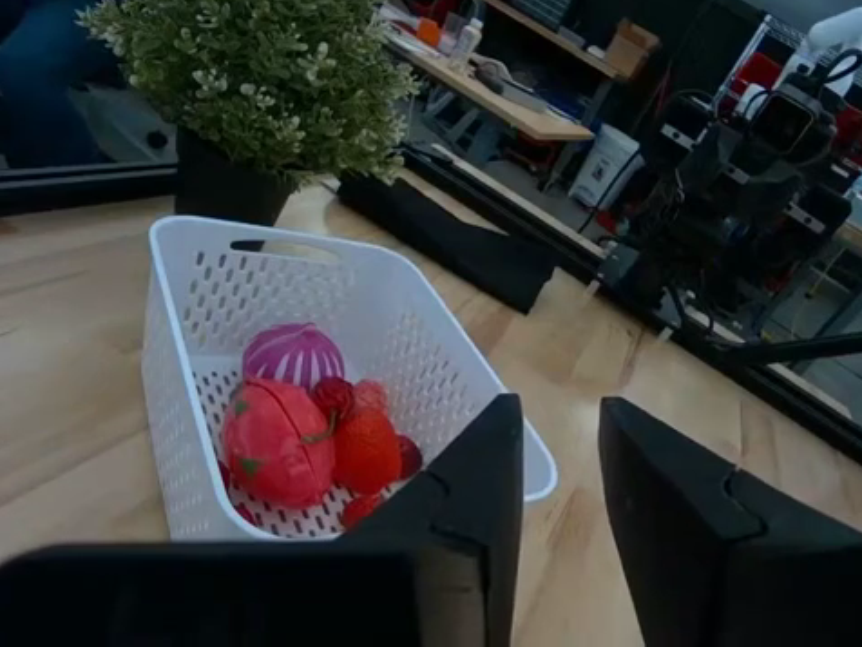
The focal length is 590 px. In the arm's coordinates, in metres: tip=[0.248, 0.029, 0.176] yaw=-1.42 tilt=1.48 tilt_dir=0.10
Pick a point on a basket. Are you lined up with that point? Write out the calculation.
Basket: pixel (344, 285)
Going straight down, the gripper lands: below the picture
Offset right in the picture ≈ -0.062 m
Offset up in the picture ≈ 0.243 m
Picture right, in the arm's axes = (cos(yaw), sin(yaw)) = (cos(-1.42), sin(-1.42)) = (0.150, -0.989)
Picture up, in the arm's axes = (-sin(yaw), cos(yaw)) = (0.989, 0.150)
Move = offset right × picture right + offset up × picture up = -0.062 × (0.150, -0.989) + 0.243 × (0.989, 0.150) = (0.231, 0.098) m
Goal = tip + move = (0.248, 0.029) + (0.231, 0.098) = (0.479, 0.127) m
Length of the move = √(0.231² + 0.098²) = 0.251 m
Lined up (within 0.02 m)? 0.251 ≥ 0.02, so no
